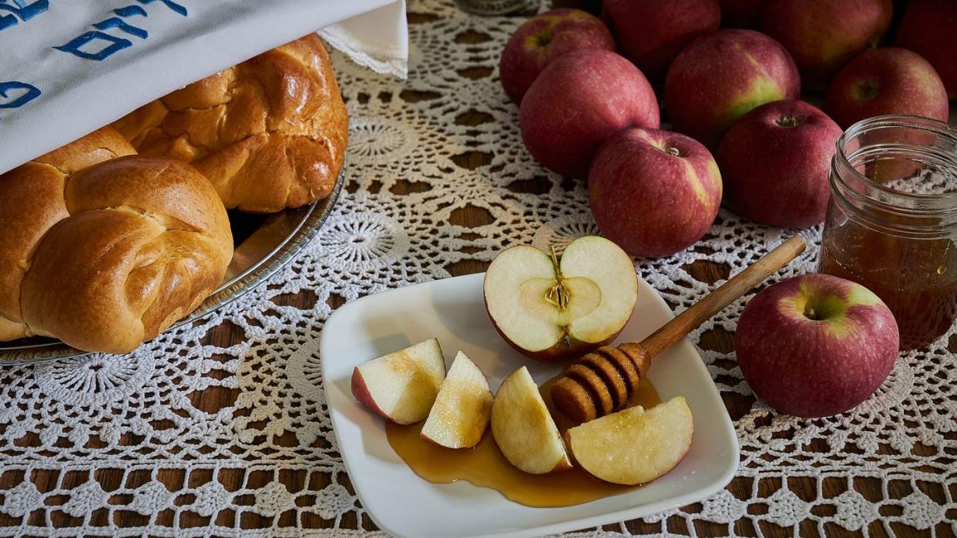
the braided challah loaf seen at (253,128) distance to camera: 73.0 cm
camera-to-honey puddle distance: 61.1 cm
the whole red apple seen at (817,344) camera depth: 62.0 cm
